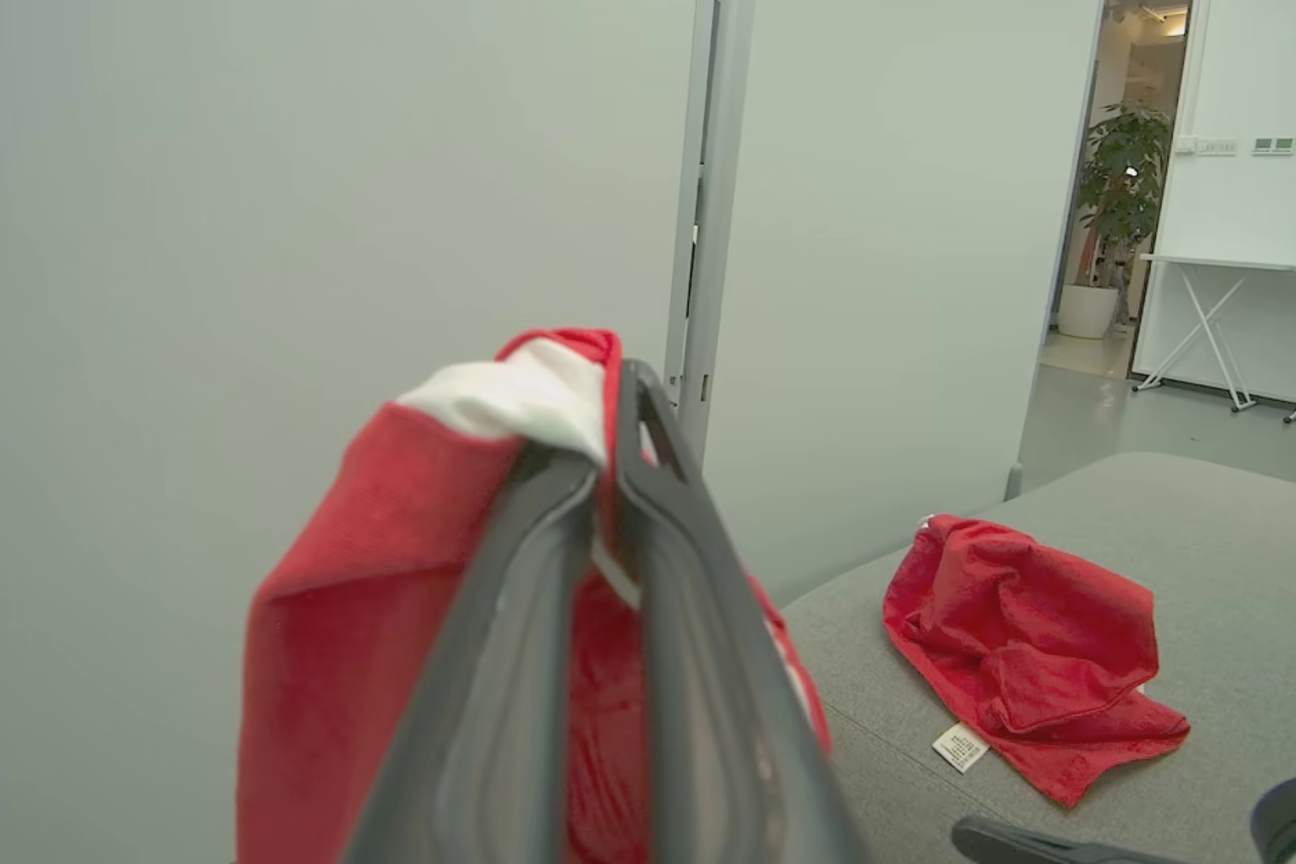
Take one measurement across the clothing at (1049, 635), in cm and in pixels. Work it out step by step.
Real size ≈ 14.4 cm
Endpoints: (970, 727), (1107, 570)
Size in the image = √((1107 − 970)² + (727 − 570)²) = 208 px
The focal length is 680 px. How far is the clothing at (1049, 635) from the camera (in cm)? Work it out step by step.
Distance = focal length × real size / size in the image = 680 × 14.4 / 208 = 47.1 cm
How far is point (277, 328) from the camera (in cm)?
54.1
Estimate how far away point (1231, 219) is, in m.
3.081
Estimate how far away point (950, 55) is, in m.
1.012
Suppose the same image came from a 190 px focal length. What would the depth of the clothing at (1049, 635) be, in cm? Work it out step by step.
Distance = focal length × real size / size in the image = 190 × 14.4 / 208 = 13.2 cm
